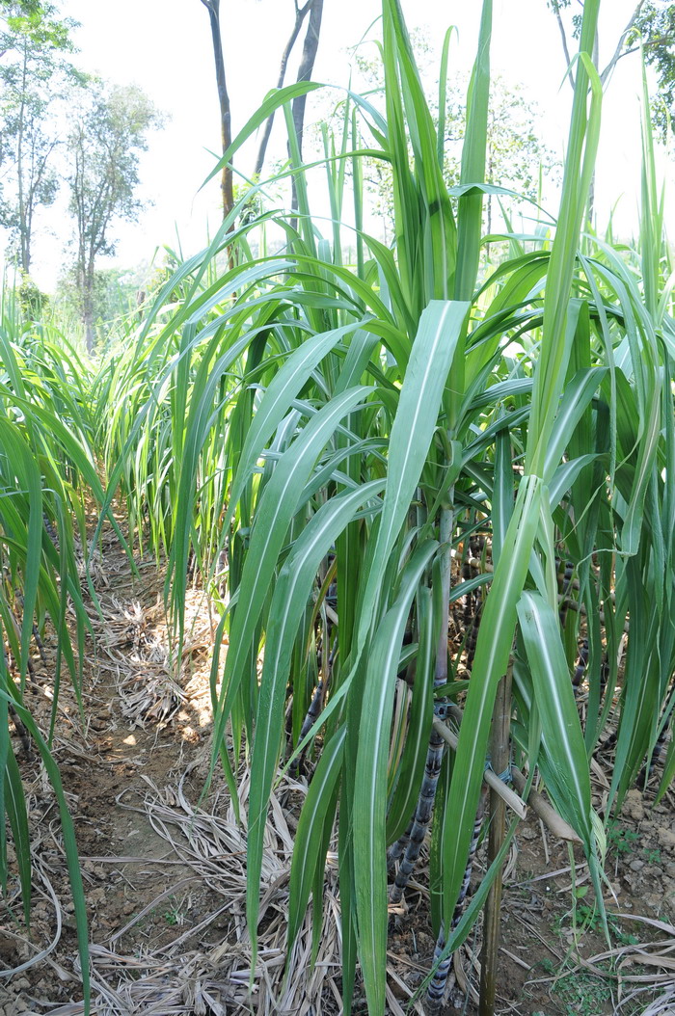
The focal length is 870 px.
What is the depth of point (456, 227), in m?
1.336
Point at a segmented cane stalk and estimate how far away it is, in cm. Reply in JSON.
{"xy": [419, 816], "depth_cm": 160.6}
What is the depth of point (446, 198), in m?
1.270
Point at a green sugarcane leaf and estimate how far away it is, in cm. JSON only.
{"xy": [279, 666], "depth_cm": 116.4}
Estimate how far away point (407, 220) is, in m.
1.314
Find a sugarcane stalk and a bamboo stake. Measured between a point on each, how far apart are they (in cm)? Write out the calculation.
Sugarcane stalk: at (434, 739), depth ≈ 153.5 cm
Bamboo stake: at (509, 793), depth ≈ 130.8 cm
Gap across the image ≈ 9.0 cm
Depth gap = 153.5 - 130.8 = 22.7 cm
Total distance = √(gap across the image² + depth gap²) = √(9.0² + 22.7²) = 24.4 cm
